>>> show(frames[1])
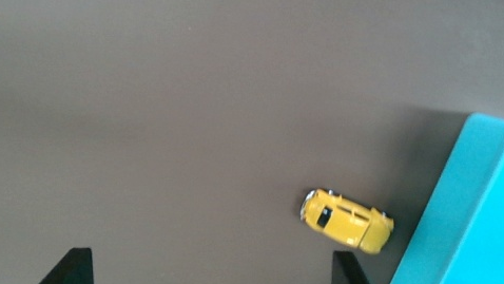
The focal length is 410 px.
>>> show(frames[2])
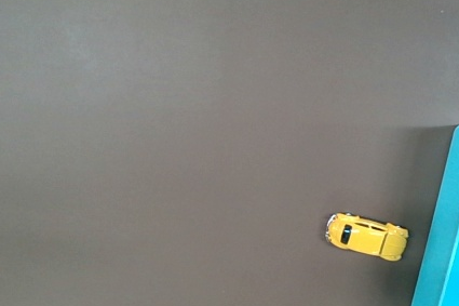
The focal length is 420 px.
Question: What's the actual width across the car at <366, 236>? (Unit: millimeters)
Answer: 45 mm.

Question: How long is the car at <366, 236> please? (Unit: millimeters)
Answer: 108 mm.

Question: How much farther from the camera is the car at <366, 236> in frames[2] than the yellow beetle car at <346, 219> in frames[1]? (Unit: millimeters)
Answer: 84 mm.

